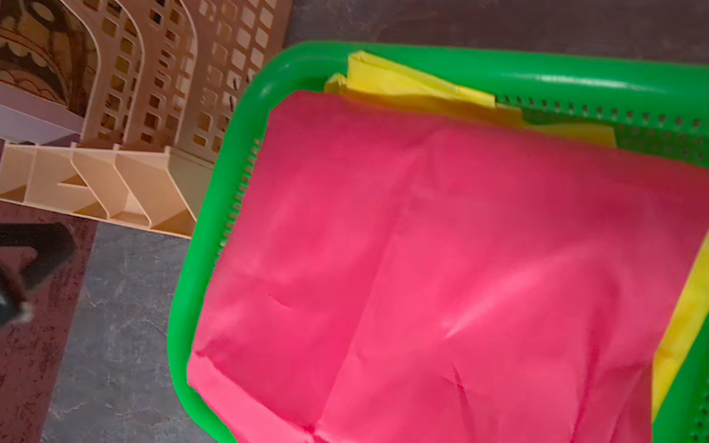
Q1. How far do you reckon the spot at pixel (347, 21) is from the pink raincoat near (423, 288)?
A) 95 centimeters B) 33 centimeters C) 56 centimeters
A1. B

Q2. what depth is the spot at pixel (327, 261) at
A) 25 centimeters B) 12 centimeters
A2. A

Q3. Which object has the greater depth, the pink raincoat near (423, 288) or the spot at pixel (347, 21)?
A) the spot at pixel (347, 21) B) the pink raincoat near (423, 288)
A3. A

Q4. Is the spot at pixel (222, 172) farther from the camera than the spot at pixel (296, 134)?
A) No B) Yes
A4. B

Q5. Length of the straight line joining the spot at pixel (430, 375) and the spot at pixel (298, 301)?
A) 9 centimeters B) 5 centimeters C) 7 centimeters
A5. A

Q6. What depth would a depth sensor at the camera report for the spot at pixel (431, 141)?
A) 36 centimeters B) 22 centimeters
A6. B

